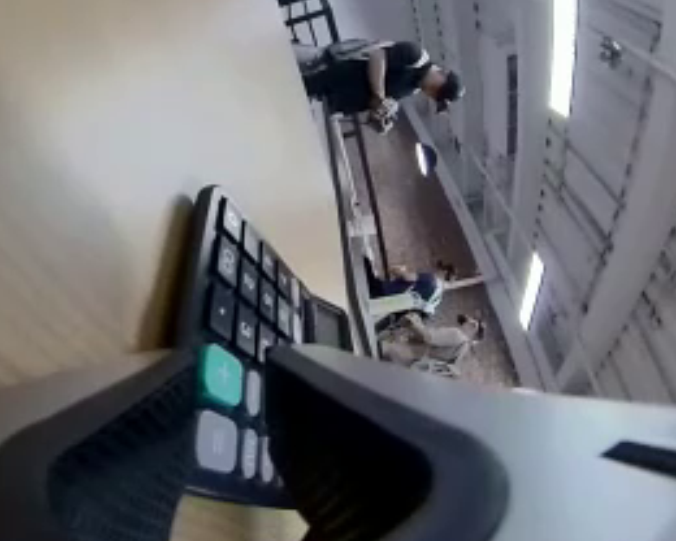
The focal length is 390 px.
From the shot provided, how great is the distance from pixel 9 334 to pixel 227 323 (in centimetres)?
9.0

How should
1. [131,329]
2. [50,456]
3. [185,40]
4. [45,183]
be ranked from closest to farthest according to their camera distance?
[50,456]
[45,183]
[131,329]
[185,40]

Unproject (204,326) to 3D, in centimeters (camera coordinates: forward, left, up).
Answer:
(14.0, 4.7, -2.2)

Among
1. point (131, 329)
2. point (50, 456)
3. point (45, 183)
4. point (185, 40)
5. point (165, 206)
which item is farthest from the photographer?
point (185, 40)

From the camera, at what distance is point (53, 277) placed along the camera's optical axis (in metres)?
0.078

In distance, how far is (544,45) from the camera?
316.2 centimetres

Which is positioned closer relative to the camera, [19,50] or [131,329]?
[19,50]

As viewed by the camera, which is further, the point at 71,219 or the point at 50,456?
the point at 71,219

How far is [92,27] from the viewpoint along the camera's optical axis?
0.303ft

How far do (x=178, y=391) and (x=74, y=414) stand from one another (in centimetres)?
3.4

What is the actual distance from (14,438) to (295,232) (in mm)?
362

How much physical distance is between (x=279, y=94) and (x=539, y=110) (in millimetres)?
4098

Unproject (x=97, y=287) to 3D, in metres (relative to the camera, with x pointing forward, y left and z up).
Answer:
(0.095, 0.064, -0.008)

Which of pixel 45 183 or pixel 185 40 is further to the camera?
pixel 185 40

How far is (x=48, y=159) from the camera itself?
7.6 centimetres

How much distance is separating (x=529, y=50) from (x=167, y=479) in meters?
4.397

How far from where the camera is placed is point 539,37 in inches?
125.41

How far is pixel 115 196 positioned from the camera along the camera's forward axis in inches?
4.18

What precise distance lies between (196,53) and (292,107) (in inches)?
14.96

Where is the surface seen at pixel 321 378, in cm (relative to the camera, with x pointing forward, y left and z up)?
(9.2, 0.3, -2.4)

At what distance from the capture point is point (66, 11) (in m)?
0.078

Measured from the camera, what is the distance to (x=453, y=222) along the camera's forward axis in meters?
5.065

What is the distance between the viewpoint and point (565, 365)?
450.1cm
